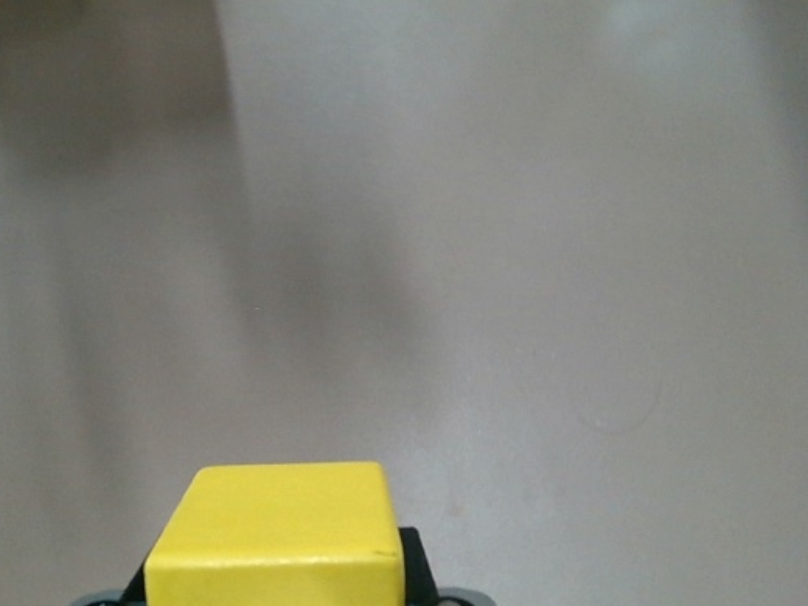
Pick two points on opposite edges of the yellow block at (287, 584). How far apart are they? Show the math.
True span ≈ 5.0 cm
Edges: (145, 584), (404, 584)
Span in the image = 404 − 145 = 259 px
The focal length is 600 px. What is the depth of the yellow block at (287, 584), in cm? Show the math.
Depth = focal length × true span / span in the image = 600 × 5.0 / 259 = 11.6 cm
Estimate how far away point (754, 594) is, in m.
0.366
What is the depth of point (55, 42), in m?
0.424
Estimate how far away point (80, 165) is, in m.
0.420
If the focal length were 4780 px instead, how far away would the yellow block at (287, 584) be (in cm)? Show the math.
Depth = focal length × true span / span in the image = 4780 × 5.0 / 259 = 92.3 cm
